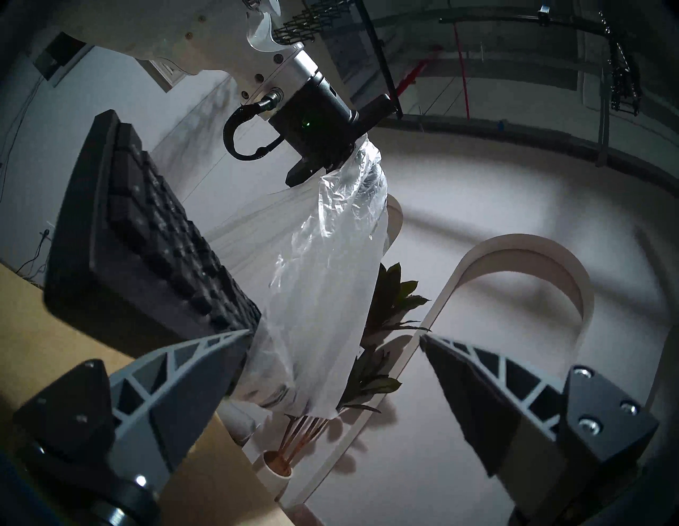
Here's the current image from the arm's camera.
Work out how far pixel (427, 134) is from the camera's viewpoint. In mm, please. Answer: 2369 millimeters
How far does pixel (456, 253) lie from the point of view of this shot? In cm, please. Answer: 163.5 centimeters
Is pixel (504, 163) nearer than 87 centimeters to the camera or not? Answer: no
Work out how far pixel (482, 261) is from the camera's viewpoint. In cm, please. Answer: 172.5 centimeters
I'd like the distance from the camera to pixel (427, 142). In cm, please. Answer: 230.6 centimeters
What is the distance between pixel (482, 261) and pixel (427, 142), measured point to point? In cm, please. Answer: 125.9 centimeters
